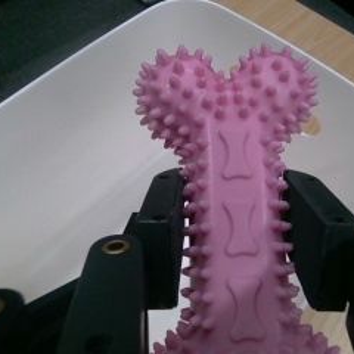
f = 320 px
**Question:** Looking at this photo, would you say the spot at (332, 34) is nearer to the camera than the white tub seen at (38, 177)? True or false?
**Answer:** false

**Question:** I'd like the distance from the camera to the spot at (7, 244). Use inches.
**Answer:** 9.7 in

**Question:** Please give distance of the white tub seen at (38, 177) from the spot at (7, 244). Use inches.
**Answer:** 2.3 in

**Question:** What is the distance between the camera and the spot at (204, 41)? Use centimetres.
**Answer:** 24.0 cm

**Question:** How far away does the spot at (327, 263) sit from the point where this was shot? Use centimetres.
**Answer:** 7.1 cm

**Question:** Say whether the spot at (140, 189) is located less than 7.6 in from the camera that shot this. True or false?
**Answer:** false

